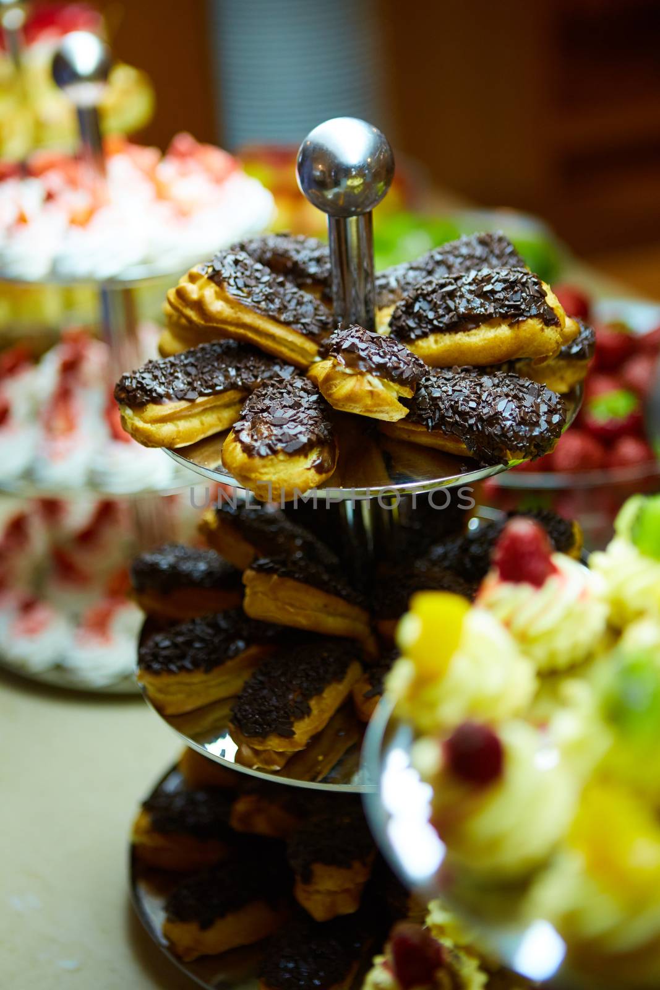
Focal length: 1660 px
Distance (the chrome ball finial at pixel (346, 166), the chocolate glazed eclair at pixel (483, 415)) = 4 inches
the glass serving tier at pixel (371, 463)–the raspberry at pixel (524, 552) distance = 4 inches
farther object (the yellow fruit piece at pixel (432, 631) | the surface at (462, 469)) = the surface at (462, 469)
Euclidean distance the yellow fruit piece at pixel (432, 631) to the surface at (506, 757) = 2 inches
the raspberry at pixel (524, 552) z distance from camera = 22 inches
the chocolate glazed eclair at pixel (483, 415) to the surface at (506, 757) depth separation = 4 inches
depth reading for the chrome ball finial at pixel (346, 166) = 25 inches
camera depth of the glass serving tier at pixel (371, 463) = 25 inches
